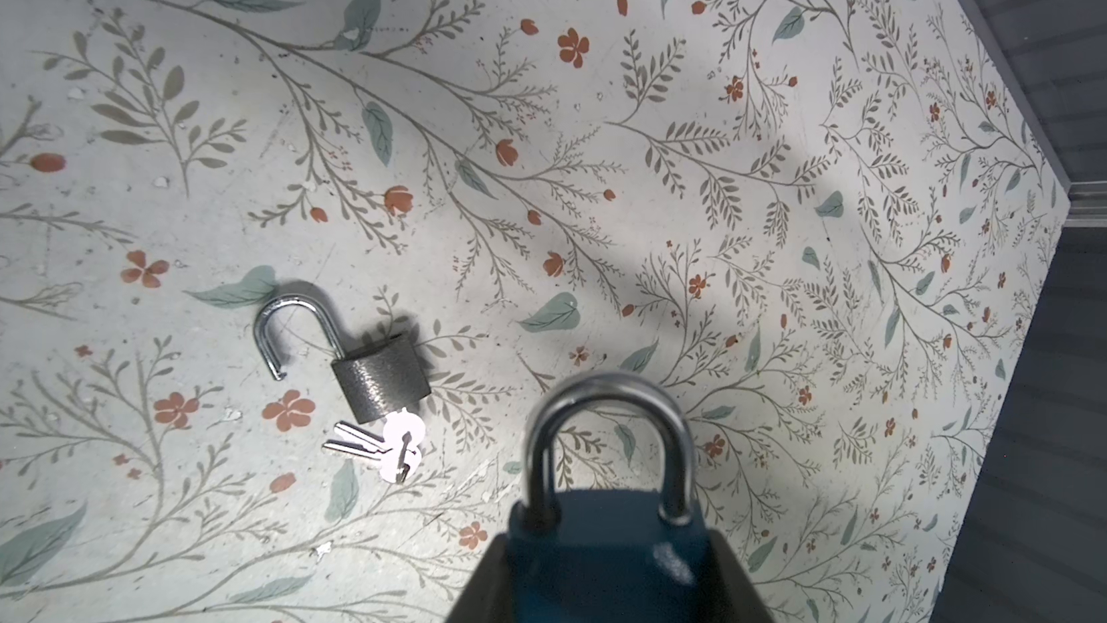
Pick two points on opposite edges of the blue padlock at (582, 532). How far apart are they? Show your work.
True size: about 3.5 cm
Edges: (508, 532), (706, 532)
Size in the image = 706 - 508 = 198 px
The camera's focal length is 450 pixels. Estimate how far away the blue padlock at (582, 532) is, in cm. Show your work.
Depth = focal length * true size / size in the image = 450 * 3.5 / 198 = 8.0 cm
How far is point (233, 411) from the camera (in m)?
0.179
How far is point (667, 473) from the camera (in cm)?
8.2
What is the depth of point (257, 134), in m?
0.170
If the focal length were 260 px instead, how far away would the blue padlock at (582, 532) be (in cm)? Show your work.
Depth = focal length * true size / size in the image = 260 * 3.5 / 198 = 4.6 cm
